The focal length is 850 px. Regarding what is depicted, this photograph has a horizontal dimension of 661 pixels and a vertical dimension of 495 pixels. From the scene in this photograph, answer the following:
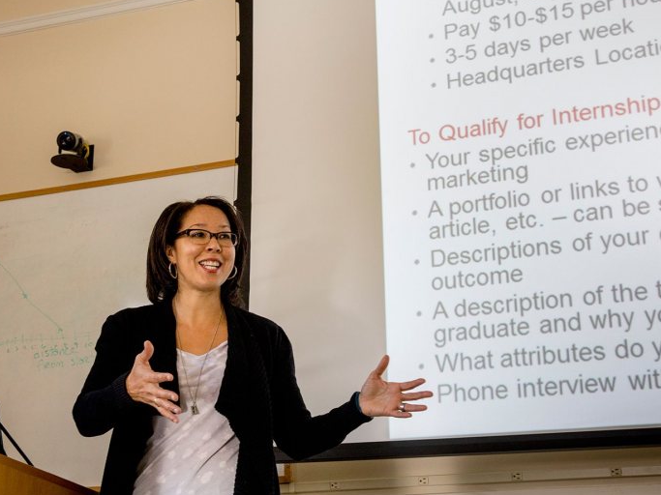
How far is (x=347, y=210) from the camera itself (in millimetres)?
2572

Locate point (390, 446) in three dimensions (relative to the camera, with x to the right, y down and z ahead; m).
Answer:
(0.16, 0.54, 2.28)

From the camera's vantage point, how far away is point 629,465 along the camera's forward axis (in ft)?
7.08

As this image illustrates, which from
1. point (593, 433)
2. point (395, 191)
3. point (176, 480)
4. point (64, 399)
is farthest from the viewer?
point (64, 399)

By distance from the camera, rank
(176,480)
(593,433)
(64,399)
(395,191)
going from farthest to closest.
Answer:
(64,399), (395,191), (593,433), (176,480)

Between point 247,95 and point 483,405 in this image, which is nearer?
point 483,405

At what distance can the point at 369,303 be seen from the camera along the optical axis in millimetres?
2458

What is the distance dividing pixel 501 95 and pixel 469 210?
0.35m

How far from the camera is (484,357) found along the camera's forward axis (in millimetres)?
2184

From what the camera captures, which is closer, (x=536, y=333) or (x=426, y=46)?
(x=536, y=333)

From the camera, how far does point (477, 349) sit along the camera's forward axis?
7.20 ft

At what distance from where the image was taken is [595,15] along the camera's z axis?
2354mm

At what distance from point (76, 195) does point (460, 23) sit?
1601mm

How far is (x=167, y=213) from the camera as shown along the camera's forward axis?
2064mm

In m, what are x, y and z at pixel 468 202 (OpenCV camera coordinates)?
(0.38, -0.12, 2.32)

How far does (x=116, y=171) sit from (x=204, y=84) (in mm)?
465

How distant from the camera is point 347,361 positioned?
2.44m

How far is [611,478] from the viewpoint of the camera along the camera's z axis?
2.17 m

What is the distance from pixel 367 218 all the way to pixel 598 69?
78 cm

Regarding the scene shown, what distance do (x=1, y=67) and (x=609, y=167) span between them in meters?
2.56

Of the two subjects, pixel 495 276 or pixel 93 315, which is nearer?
pixel 495 276

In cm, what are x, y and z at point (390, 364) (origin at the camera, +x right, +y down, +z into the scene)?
(16, 32, 230)

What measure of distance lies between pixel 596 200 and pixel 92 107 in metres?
2.03
